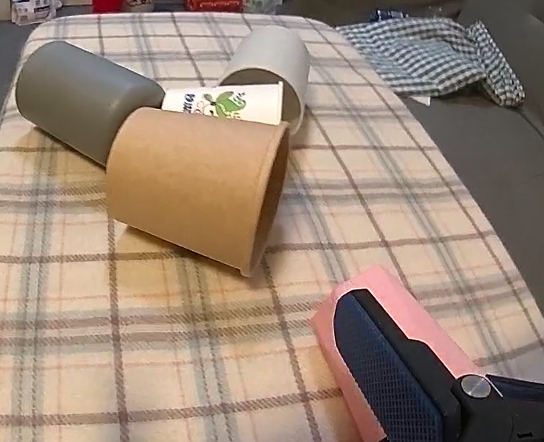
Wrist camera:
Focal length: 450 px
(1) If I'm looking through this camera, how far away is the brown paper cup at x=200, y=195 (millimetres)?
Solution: 221 millimetres.
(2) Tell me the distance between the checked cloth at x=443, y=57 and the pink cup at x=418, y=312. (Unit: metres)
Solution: 0.919 metres.
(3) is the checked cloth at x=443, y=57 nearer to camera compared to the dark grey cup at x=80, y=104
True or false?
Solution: False.
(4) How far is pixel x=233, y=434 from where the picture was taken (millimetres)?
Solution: 205 millimetres.
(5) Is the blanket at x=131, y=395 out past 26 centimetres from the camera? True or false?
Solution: False.
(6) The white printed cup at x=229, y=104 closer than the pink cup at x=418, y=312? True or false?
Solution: False.
